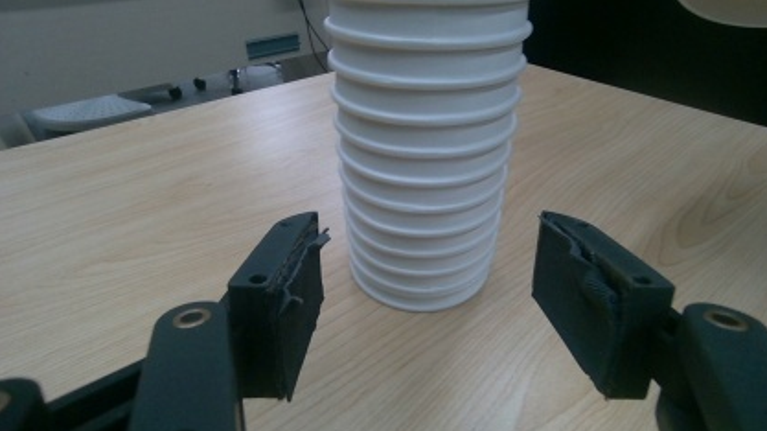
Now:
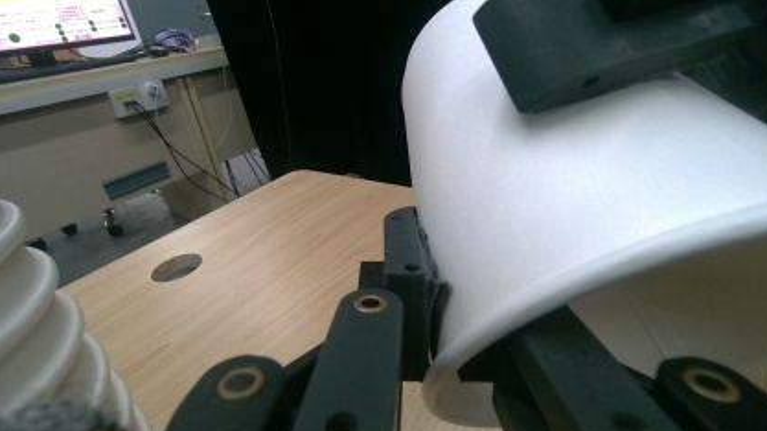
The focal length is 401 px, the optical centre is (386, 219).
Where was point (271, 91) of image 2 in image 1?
out of view
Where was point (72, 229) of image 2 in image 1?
[202, 85]
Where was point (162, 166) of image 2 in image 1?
[295, 38]
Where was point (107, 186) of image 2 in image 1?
[248, 46]
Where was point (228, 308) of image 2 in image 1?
hidden
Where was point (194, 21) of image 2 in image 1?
out of view
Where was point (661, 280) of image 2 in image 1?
out of view
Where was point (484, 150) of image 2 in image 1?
out of view
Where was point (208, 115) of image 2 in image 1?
out of view
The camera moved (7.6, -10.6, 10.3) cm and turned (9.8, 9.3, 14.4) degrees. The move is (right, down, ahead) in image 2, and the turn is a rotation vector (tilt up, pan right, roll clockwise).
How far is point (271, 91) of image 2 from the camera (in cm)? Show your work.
Match in image 1: out of view, so can't triangulate
Estimated depth ≈ 134.3 cm
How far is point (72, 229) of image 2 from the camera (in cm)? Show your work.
Match in image 1: (202, 85)
Lens distortion: small
Corrected for the turn = (202, 85) rotated by (-9.8, -9.3, -14.4) degrees = (103, 209)
Disparity in x = 103 − 72 = 31 px
Pixels from centre = 103 − 386 = -283 px
Depth = (focal length × move right − pixels from centre × move ahead) ÷ disparity = (401 × 7.6 − (-283) × 10.3) ÷ 31 = (3047.6 − (-2914.9)) ÷ 31 = 5962.5 ÷ 31 = 192.3 cm
